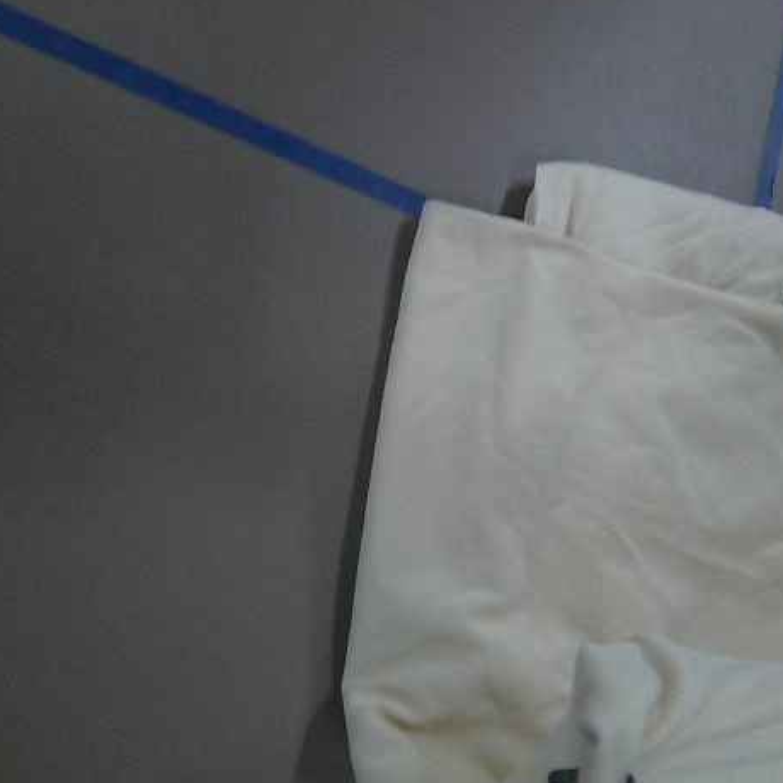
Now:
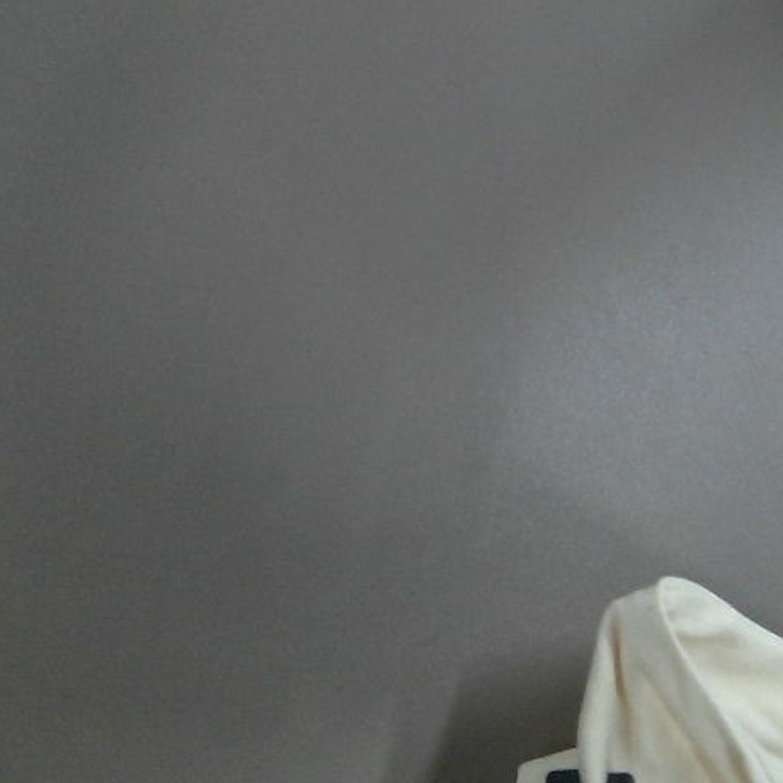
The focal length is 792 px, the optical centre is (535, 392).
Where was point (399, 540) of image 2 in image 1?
[490, 40]
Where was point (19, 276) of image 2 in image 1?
out of view
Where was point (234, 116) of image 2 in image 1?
out of view
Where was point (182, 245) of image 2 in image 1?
out of view
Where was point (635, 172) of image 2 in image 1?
out of view
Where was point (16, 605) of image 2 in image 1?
[295, 23]
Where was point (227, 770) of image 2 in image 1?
[402, 129]
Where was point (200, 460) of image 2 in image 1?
out of view
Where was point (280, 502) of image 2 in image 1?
[426, 5]
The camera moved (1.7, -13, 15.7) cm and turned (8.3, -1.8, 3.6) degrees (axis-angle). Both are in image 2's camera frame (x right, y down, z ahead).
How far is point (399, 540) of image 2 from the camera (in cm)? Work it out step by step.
In image 1: (490, 40)
Lens distortion: small
Without the rotation = (490, 40) rotated by (-8.3, 1.8, -3.6) degrees = (499, 173)
Parallax in y = 173 − 540 = -367 px
Pixels from centre = 173 − 392 = -219 px
Depth = (focal length × move down − pixels from centre × move ahead) / parallax = (792 × (-13) − (-219) × 15.7) / (-367) = (-10296 − (-3438.3)) / (-367) = -6857.7 / (-367) = 18.7 cm
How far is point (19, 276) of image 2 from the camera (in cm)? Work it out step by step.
In image 1: out of view, so can't triangulate
Depth by eye ≈ 17.6 cm
